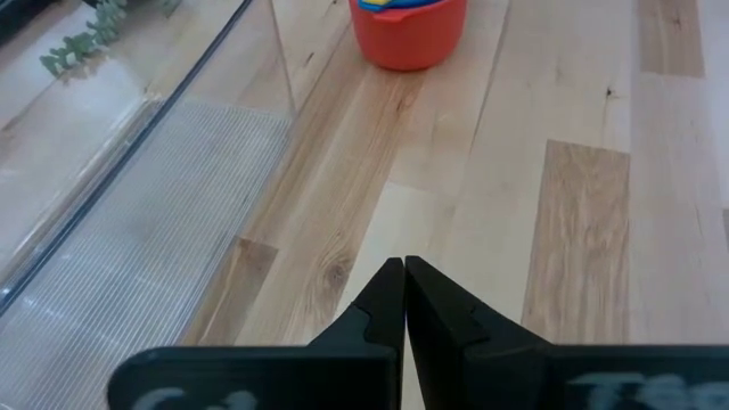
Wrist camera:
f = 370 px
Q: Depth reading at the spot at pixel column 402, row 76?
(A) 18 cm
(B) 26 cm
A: B
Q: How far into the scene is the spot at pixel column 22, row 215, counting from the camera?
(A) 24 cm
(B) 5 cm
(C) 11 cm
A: A
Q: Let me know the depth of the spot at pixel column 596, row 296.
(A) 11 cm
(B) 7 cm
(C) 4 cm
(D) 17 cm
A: D
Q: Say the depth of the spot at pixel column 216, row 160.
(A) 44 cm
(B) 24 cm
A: B
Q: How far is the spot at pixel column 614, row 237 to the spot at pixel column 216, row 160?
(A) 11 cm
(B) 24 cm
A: B
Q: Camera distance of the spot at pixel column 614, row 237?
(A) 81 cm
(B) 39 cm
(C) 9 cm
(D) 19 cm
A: D
